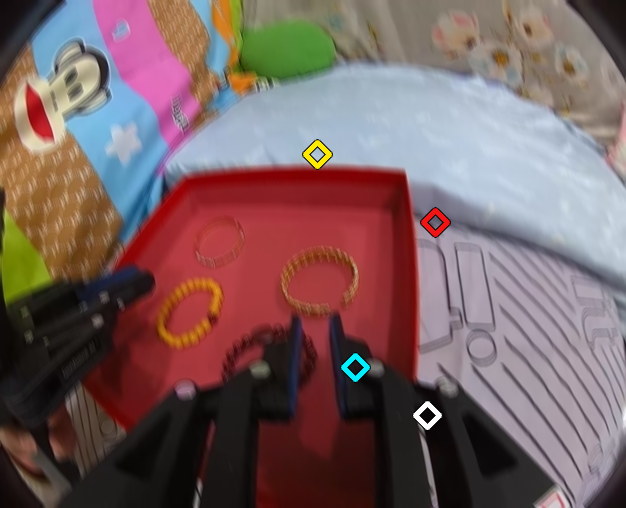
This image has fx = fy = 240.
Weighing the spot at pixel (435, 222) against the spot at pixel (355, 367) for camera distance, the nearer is the spot at pixel (355, 367).
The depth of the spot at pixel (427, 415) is 6.3 centimetres.
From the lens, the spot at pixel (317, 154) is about 24.6 centimetres away.
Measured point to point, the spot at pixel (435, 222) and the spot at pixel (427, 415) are 18.9 centimetres apart.
